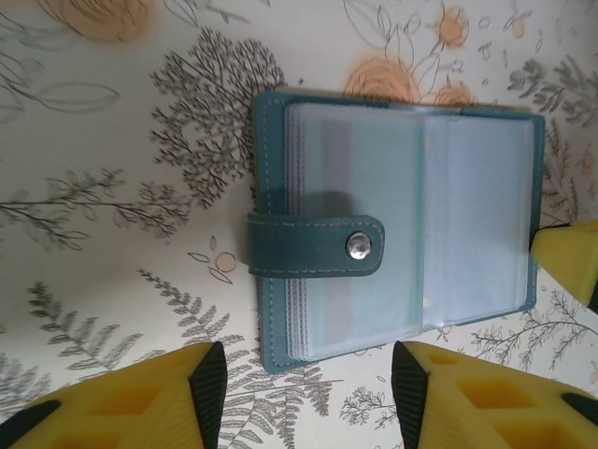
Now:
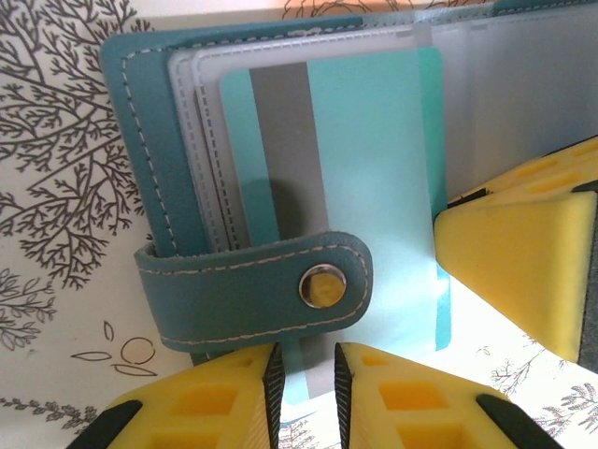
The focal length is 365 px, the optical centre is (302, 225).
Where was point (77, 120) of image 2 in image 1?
[232, 110]
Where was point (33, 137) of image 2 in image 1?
[208, 113]
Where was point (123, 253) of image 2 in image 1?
[235, 194]
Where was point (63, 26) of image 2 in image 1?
[239, 61]
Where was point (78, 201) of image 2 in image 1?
[220, 155]
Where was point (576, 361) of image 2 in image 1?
moved
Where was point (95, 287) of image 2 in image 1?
[213, 211]
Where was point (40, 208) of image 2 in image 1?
[199, 154]
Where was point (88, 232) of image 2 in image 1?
[220, 175]
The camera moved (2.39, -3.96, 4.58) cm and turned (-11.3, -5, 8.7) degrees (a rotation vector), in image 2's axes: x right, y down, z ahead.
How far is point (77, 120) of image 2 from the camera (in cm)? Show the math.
Same point in image 1: (232, 110)
Lens distortion: small
With the camera's turn undone = (232, 110) rotated by (11.3, 5, -8.7) degrees = (237, 38)
Shift in x = 237 - 77 = 160 px
Pixels from centre = 237 - 302 = -65 px
Depth = (focal length * move right - pixels from centre * move ahead) / shift = (365 * 2.39 - (-65) * 4.58) / 160 = (872.35 - (-297.7)) / 160 = 1170.05 / 160 = 7.3 cm
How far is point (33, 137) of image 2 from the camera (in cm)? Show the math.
Same point in image 1: (208, 113)
Lens distortion: small
With the camera's turn undone = (208, 113) rotated by (11.3, 5, -8.7) degrees = (213, 46)
Shift in x = 213 - 33 = 180 px
Pixels from centre = 213 - 302 = -89 px
Depth = (focal length * move right - pixels from centre * move ahead) / shift = (365 * 2.39 - (-89) * 4.58) / 180 = (872.35 - (-407.62)) / 180 = 1279.97 / 180 = 7.1 cm
